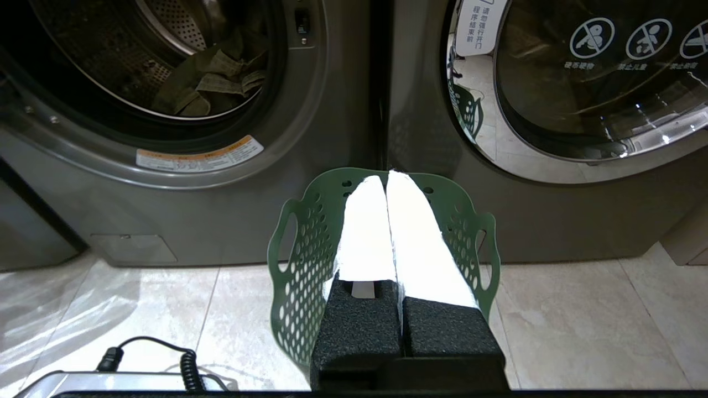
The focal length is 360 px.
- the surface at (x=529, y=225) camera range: 76 centimetres
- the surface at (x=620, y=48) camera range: 48 centimetres
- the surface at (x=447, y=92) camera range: 54 centimetres
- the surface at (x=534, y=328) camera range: 77 centimetres
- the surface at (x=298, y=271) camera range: 62 centimetres
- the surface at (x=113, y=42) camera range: 81 centimetres
